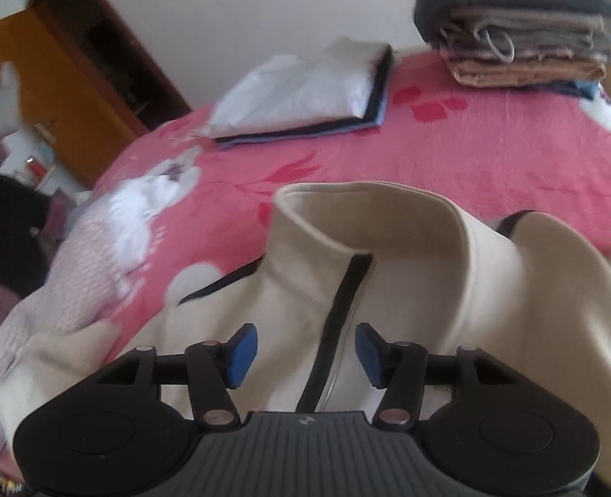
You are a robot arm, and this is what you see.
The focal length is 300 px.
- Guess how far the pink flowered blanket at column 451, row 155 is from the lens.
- 0.277 metres
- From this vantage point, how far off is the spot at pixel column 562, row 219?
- 0.182 metres
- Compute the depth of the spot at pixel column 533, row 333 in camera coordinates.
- 0.129 metres
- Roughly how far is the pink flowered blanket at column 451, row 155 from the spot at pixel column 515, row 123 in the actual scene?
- 0.099 metres
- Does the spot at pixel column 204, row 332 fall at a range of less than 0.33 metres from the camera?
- Yes
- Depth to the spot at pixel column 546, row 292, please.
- 0.129 metres
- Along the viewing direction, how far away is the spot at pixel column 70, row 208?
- 0.815 metres
